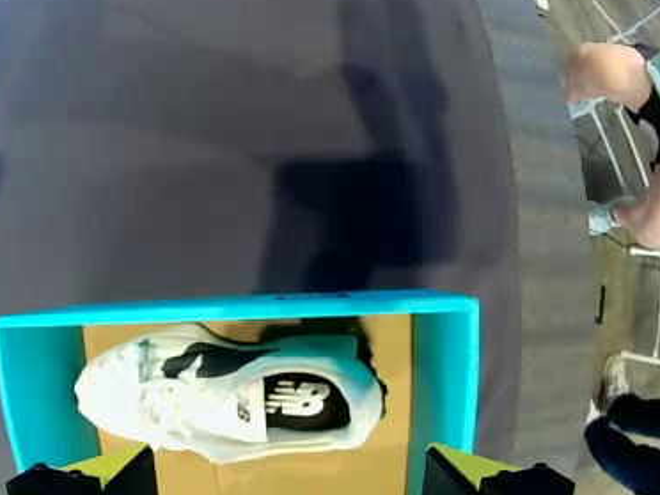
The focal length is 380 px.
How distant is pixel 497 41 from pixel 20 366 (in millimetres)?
634

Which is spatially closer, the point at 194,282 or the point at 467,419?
the point at 467,419

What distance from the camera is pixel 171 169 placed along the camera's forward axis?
0.36 meters

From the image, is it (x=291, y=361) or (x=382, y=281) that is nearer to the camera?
(x=291, y=361)

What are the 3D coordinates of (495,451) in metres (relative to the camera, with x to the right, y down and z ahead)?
(0.197, 0.221, 0.352)

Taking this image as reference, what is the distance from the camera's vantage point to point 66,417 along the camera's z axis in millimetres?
284

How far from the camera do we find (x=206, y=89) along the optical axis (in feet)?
1.23

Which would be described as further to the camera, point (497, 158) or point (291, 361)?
point (497, 158)

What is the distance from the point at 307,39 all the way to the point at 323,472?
0.47m

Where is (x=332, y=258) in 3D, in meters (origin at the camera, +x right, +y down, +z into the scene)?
(0.003, 0.010, 0.363)

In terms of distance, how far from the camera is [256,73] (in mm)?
378

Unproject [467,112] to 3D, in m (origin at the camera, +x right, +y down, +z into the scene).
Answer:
(0.155, -0.155, 0.385)

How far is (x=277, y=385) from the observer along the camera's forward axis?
0.30 meters

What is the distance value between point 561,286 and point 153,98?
509 mm

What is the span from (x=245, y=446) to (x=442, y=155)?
0.33 m

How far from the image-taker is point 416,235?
0.37m

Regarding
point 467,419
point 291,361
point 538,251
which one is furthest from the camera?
point 538,251

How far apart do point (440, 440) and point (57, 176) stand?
49.1 centimetres

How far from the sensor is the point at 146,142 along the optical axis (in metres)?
0.37

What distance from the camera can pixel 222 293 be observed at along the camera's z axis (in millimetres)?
355

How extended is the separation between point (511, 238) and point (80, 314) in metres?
0.41

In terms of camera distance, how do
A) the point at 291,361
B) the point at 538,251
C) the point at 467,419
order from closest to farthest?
the point at 467,419
the point at 291,361
the point at 538,251

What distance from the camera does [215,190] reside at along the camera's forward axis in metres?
0.36
